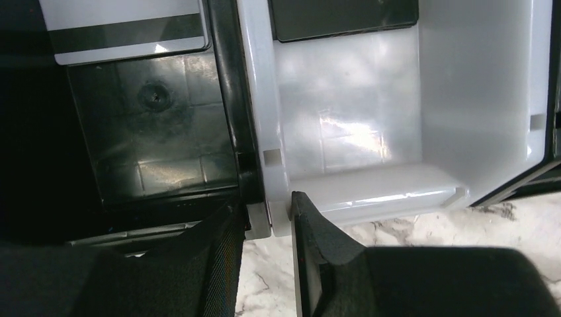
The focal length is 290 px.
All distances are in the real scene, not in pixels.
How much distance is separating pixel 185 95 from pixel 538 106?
0.178 metres

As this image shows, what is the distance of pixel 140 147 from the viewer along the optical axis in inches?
6.94

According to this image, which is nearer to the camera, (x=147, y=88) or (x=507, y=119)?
(x=507, y=119)

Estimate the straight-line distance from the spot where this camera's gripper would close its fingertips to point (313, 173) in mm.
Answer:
56

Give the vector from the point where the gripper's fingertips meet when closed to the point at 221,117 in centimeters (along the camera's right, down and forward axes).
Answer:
(-3.1, -4.6, 2.6)

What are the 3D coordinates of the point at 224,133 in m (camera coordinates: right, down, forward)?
(-0.036, -0.018, 0.178)

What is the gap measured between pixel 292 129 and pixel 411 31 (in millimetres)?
97

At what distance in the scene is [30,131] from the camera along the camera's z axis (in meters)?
0.148

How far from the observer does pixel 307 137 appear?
7.55 inches

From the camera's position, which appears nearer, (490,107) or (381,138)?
(490,107)

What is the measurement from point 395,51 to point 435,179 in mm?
85

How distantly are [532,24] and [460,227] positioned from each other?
0.144 m

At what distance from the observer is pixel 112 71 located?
16.4 centimetres

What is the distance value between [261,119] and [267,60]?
0.073 feet

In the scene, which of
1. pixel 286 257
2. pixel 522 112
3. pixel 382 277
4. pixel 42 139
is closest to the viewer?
pixel 382 277

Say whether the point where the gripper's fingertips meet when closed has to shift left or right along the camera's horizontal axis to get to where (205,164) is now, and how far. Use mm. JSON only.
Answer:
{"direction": "left", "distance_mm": 43}

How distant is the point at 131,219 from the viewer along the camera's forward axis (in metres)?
0.165

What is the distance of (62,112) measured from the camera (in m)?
0.161

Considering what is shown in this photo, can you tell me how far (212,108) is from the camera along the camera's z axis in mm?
173

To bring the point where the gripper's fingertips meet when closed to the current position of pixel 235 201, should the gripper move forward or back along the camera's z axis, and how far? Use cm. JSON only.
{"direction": "back", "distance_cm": 2.5}

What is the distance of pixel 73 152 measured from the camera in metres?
0.165

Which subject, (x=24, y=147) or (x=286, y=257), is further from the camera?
(x=286, y=257)

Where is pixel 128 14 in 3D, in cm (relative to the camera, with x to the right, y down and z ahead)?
(-8.5, -8.1, 15.6)

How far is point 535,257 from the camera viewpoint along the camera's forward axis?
0.729ft

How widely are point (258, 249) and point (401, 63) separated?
16.0 cm

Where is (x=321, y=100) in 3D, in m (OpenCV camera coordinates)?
(0.025, -0.040, 0.187)

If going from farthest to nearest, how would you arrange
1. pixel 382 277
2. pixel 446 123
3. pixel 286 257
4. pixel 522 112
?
pixel 286 257 > pixel 446 123 > pixel 522 112 > pixel 382 277
